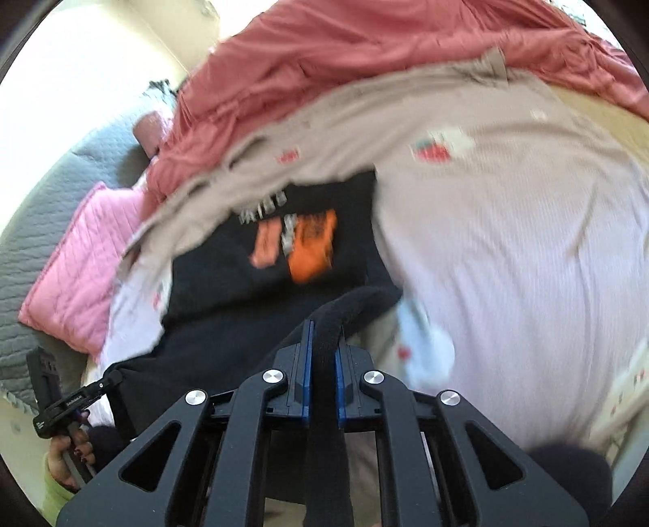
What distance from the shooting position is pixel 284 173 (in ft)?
1.474

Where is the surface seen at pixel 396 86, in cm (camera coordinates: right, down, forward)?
(16.4, -40.0, 42.7)

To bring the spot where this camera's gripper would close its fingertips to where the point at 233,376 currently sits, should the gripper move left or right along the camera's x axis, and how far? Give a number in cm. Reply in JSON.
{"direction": "left", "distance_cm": 10.0}

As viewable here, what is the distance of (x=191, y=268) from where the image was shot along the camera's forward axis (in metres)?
0.381

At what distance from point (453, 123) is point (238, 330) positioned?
447 mm

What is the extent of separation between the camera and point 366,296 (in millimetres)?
169

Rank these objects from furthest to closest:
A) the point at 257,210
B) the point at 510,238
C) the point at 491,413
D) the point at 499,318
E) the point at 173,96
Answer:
the point at 173,96
the point at 257,210
the point at 510,238
the point at 499,318
the point at 491,413

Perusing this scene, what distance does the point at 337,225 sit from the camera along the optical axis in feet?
0.979

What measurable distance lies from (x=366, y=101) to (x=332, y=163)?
206 mm

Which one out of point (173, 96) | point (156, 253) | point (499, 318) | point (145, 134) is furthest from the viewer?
point (173, 96)

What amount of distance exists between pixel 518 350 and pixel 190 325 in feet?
1.313

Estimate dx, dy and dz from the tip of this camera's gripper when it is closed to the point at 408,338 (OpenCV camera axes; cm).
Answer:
(7.2, 2.5, 6.9)

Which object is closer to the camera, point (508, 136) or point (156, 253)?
point (508, 136)

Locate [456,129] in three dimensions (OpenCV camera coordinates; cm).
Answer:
(20.9, -21.4, 30.3)

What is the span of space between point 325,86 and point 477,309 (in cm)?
65.4

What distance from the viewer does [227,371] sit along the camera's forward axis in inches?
9.95

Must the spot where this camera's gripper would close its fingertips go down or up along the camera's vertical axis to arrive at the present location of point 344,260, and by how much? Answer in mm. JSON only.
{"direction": "up", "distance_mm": 44}

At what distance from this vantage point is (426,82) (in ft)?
1.319

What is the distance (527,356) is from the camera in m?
0.138

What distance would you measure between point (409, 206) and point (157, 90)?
2083 mm

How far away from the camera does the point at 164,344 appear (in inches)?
13.13

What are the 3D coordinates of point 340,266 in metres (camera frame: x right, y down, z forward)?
(0.020, -0.001, 0.265)

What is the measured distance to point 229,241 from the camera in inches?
15.01

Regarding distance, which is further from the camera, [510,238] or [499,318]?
[510,238]

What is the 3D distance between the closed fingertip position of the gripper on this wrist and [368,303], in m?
0.052

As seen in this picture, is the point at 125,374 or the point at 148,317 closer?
the point at 125,374

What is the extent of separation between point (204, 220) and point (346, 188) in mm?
343
